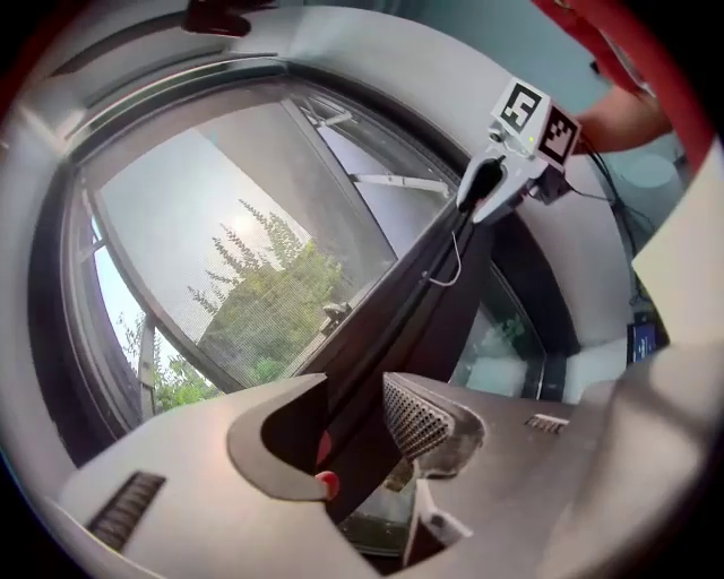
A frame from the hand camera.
For this image, determine the depth of the dark bottom rail at (406,304).
A. 15.6 centimetres B. 32.8 centimetres
A.
How distant is the point at (491,214) from the dark bottom rail at (406,304)?
A. 4.5 centimetres B. 8.9 centimetres C. 17.4 centimetres
C.
How far away does the point at (320,137) sit from the point where this was shot?
A. 94.5 centimetres B. 44.5 centimetres
B.
Give the depth of the point at (433,244) relative to the camera.
A. 19.9 centimetres B. 12.4 centimetres C. 7.7 centimetres D. 4.8 centimetres
A.
which one is more distant the point at (445,241) or the point at (361,392)
A. the point at (361,392) B. the point at (445,241)
B.
How far does the point at (448,143) lie from the point of view of this shot?
A. 31.7 centimetres B. 8.0 centimetres C. 15.9 centimetres
A.
Estimate the true distance between the point at (433,244) and the point at (445,241).
A. 2.5 centimetres B. 5.2 centimetres
A.
Can you tell me which is farther away, the point at (284,258) or the point at (491,214)?
A. the point at (491,214) B. the point at (284,258)
B.
